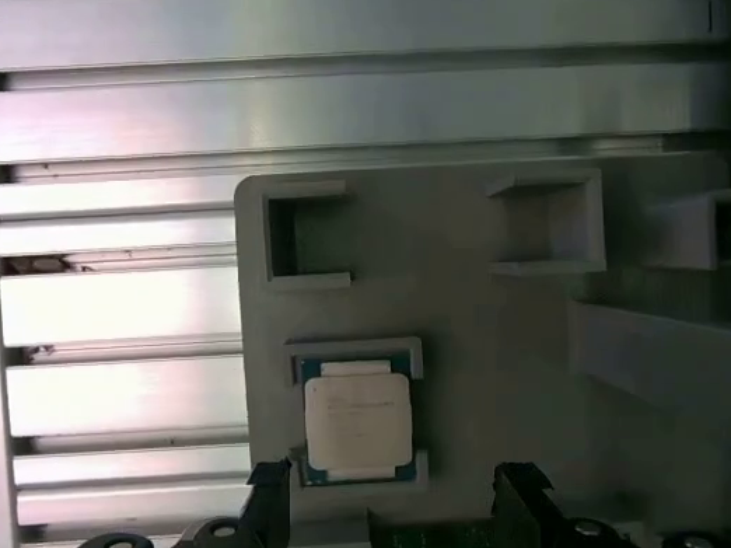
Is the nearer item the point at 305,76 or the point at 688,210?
the point at 688,210

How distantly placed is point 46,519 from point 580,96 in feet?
0.99

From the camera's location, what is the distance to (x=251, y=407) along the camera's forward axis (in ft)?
0.78

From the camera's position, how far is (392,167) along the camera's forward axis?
23.6 centimetres

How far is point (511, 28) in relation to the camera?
0.24 m

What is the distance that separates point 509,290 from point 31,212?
21.0 centimetres

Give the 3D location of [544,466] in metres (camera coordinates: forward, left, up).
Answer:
(0.245, -0.079, -0.085)

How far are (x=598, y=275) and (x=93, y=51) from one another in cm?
23.9

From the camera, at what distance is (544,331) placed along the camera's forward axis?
0.24m

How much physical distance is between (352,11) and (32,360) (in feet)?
0.68

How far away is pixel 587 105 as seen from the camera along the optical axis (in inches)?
9.59

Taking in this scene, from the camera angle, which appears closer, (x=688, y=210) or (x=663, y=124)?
(x=688, y=210)

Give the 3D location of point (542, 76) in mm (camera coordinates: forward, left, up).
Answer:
(242, -78, 87)

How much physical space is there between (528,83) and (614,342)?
11.7 cm

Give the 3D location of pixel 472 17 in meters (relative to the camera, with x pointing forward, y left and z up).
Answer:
(0.240, -0.047, 0.112)

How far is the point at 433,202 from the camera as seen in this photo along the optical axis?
0.24 meters

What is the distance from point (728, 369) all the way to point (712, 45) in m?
0.18

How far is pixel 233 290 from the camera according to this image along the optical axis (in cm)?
24.1

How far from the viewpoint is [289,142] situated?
0.24 metres

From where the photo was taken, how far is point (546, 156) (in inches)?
9.67
